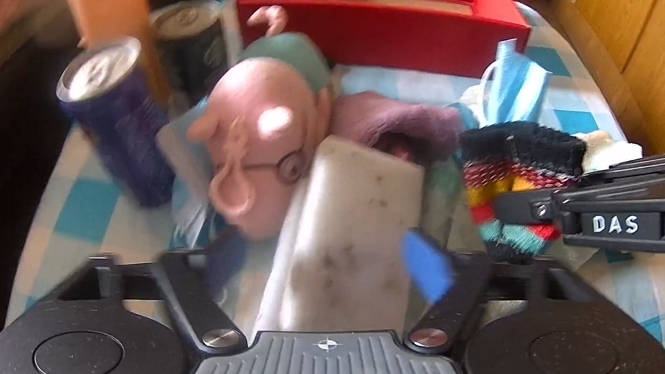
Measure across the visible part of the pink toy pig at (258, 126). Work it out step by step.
Physical size ≈ 9.5 cm
Edge pixels: (219, 210), (288, 64)
Size in pixels = √((288 − 219)² + (210 − 64)²) = 161 px
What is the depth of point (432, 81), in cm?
32.9
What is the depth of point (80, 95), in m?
0.154
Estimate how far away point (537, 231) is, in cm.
16.1
